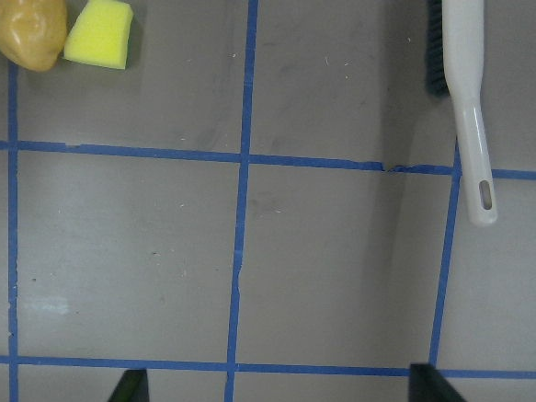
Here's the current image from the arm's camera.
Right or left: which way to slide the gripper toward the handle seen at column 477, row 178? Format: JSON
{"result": "right"}

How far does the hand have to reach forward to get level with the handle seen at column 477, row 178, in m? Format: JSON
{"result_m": 0.242}

